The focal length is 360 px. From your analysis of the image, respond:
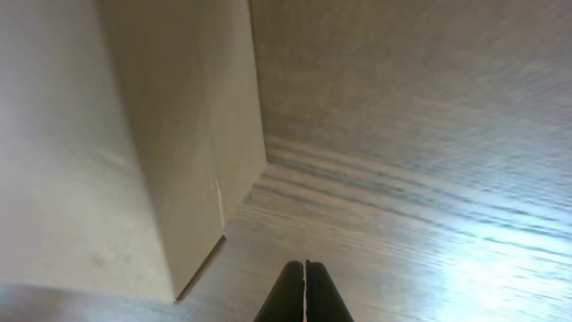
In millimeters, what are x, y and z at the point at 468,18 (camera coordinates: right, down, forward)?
(80, -63, 149)

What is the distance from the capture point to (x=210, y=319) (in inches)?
10.91

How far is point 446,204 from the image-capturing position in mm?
188

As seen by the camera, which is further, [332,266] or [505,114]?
[332,266]

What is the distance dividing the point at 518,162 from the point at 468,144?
26mm

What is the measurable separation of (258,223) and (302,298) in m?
0.144

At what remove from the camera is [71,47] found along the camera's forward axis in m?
0.094

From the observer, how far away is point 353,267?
22.2cm

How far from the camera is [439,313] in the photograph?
21.9 centimetres

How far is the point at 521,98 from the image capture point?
0.156 m

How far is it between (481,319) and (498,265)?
4.2 cm

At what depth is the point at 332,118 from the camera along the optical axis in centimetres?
18.5

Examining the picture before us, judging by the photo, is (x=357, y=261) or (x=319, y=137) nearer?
(x=319, y=137)

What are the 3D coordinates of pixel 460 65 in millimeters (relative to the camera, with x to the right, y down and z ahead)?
(81, -44, 158)

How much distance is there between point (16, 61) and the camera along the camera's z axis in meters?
0.098

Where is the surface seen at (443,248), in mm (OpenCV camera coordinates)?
(90, 50, 199)

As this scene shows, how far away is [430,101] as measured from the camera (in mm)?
168

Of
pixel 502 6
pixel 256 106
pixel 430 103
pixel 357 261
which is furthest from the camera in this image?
pixel 357 261

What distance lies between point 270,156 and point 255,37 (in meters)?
0.065

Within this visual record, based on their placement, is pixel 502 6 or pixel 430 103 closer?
pixel 502 6

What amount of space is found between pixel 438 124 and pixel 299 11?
0.088 metres

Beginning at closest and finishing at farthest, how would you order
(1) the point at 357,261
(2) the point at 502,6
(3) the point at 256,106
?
(2) the point at 502,6 → (3) the point at 256,106 → (1) the point at 357,261

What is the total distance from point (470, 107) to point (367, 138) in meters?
0.052
